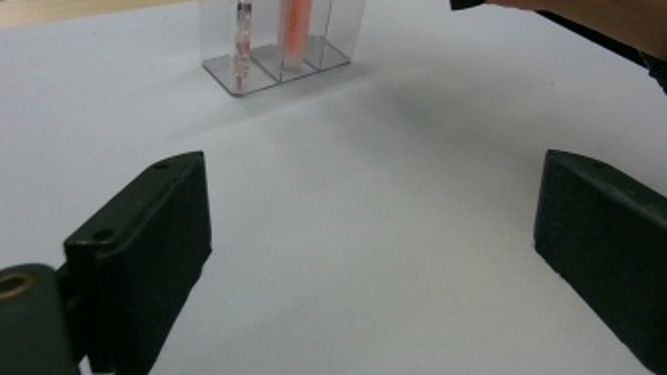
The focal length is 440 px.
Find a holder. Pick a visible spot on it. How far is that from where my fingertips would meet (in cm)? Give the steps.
Where the fingertips would meet: pixel (376, 172), depth: about 11.4 cm
Holder: pixel (282, 42), depth: about 33.2 cm
Forward = object depth - fingertip depth = 33.2 - 11.4 = 21.8 cm
Right of the fingertips: about -5.3 cm
Down from the fingertips: about -8.5 cm
Distance = sqrt(forward^2 + right^2 + down^2) = sqrt(21.8^2 + (-5.3)^2 + (-8.5)^2) = 24.0 cm
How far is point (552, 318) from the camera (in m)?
0.239
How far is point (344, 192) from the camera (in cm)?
28.3
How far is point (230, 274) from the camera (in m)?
0.226
